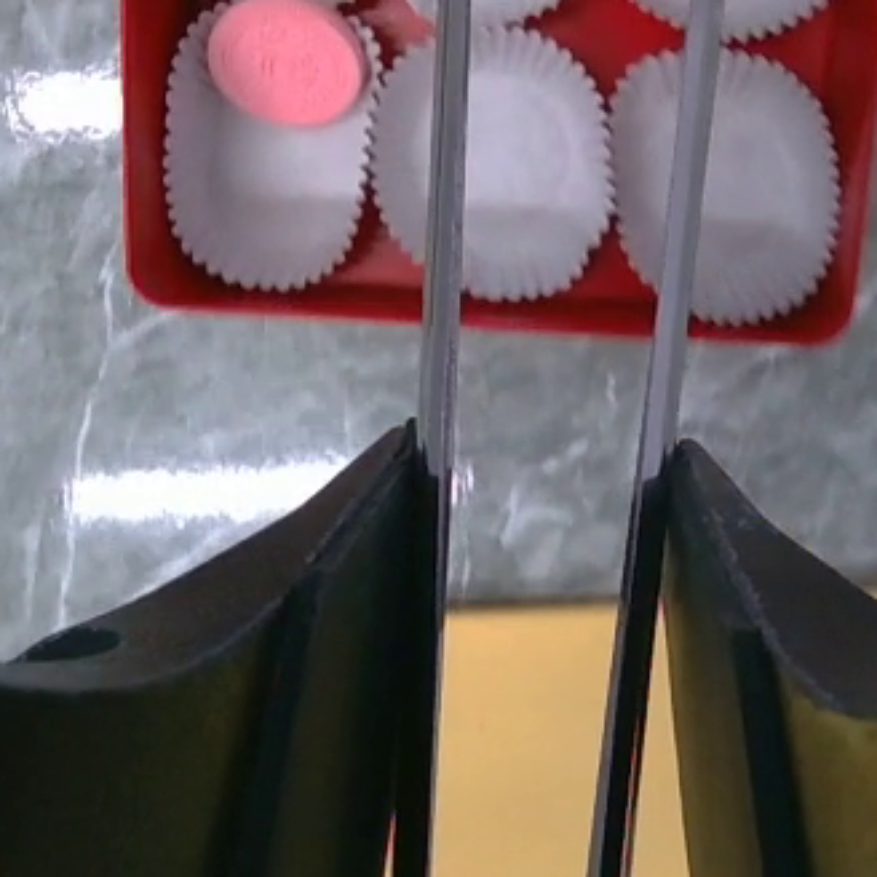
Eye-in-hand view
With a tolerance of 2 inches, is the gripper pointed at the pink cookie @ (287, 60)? No
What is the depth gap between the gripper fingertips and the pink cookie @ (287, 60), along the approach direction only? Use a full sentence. Only counting the approach direction, the pink cookie @ (287, 60) is forward of the fingertip plane by 6.7 inches.
